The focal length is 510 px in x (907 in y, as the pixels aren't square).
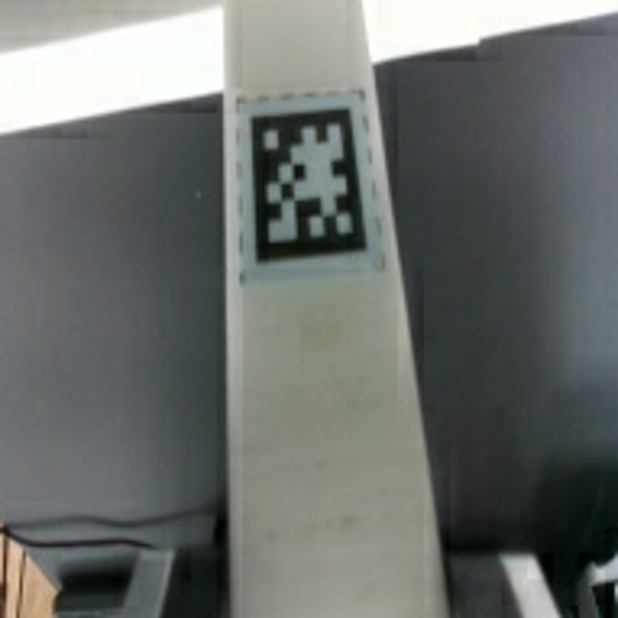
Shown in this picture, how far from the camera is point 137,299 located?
0.998 ft

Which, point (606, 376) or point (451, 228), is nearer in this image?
point (451, 228)

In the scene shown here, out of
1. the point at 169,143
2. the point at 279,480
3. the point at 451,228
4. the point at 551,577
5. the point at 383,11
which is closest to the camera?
the point at 279,480

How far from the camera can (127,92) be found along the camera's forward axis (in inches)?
7.75

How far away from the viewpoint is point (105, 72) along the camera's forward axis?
193 mm

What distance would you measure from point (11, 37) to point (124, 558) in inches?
13.69

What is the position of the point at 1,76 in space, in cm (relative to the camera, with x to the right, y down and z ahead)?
(-11.6, -5.0, 19.2)

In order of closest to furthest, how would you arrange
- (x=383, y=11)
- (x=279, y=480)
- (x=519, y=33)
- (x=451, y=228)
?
1. (x=279, y=480)
2. (x=383, y=11)
3. (x=519, y=33)
4. (x=451, y=228)

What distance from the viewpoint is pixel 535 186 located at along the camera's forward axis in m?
0.27

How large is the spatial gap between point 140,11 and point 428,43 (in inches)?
4.20

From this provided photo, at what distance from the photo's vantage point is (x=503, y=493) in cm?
42.4

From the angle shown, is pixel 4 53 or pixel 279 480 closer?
pixel 279 480

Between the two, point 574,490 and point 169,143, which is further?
point 574,490

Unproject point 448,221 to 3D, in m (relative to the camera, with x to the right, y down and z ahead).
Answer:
(0.075, -0.026, 0.277)

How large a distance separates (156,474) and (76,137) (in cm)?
19.7

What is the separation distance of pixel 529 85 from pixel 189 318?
0.655 ft

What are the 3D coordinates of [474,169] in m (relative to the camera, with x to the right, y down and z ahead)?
(0.083, -0.040, 0.261)

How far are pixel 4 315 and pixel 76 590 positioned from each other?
0.26 m

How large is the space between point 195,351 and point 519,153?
200 mm

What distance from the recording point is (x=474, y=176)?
263 mm

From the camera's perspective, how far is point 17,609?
2.85 metres

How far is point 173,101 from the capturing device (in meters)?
0.24

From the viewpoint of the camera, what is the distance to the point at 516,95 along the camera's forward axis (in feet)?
0.79
